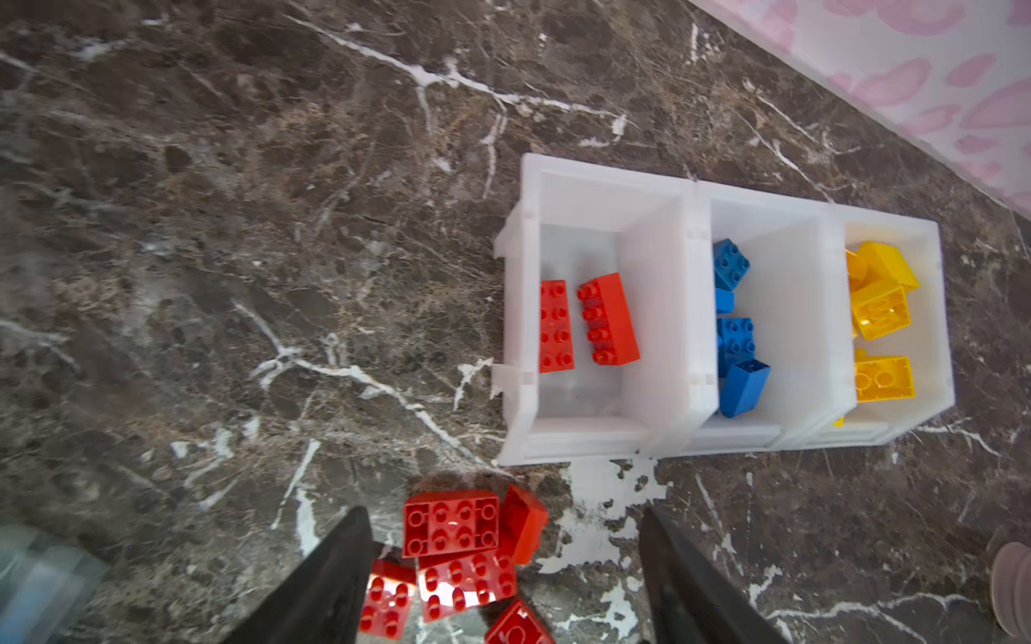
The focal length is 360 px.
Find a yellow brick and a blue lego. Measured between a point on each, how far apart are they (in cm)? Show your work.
Yellow brick: at (882, 372), depth ≈ 29.7 cm
Blue lego: at (732, 264), depth ≈ 31.4 cm
Gap across the image ≈ 14.2 cm
Depth gap = 31.4 − 29.7 = 1.7 cm
Straight-line distance = √(gap across the image² + depth gap²) = √(14.2² + 1.7²) = 14.3 cm
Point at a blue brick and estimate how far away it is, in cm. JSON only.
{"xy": [735, 343], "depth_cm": 30.3}
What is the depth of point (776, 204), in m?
0.26
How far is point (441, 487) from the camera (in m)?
0.26
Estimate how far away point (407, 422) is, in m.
0.26
